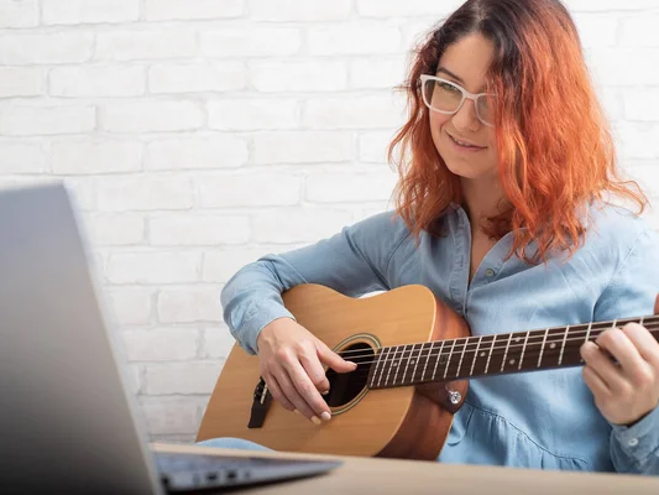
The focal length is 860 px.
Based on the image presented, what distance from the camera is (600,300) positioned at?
136cm

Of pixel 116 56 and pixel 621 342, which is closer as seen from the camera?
pixel 621 342

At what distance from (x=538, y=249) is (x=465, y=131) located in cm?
24

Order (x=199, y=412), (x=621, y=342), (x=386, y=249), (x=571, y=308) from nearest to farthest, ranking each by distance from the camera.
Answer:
1. (x=621, y=342)
2. (x=571, y=308)
3. (x=386, y=249)
4. (x=199, y=412)

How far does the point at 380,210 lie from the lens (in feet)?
6.76

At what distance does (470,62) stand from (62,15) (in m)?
1.24

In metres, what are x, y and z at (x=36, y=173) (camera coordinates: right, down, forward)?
(-0.75, -0.19, 2.22)

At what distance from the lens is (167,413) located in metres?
2.14

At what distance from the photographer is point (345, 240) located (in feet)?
5.93

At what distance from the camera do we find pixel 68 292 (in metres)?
0.50

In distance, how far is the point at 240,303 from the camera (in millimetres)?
1710

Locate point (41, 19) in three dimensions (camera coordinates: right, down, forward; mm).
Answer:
(-743, -589, 2238)

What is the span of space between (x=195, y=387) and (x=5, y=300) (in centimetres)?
165

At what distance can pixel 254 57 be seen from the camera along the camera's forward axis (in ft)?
7.02

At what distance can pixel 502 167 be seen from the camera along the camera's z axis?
140cm

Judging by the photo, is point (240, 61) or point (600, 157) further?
point (240, 61)

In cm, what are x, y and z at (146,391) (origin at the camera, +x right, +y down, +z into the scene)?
(-46, 36, 216)

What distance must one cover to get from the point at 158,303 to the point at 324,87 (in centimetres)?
67

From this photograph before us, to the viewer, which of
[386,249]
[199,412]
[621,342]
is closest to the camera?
[621,342]

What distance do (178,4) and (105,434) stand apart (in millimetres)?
1820

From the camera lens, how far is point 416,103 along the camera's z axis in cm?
168

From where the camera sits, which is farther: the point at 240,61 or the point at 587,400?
the point at 240,61

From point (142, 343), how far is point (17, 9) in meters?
0.92
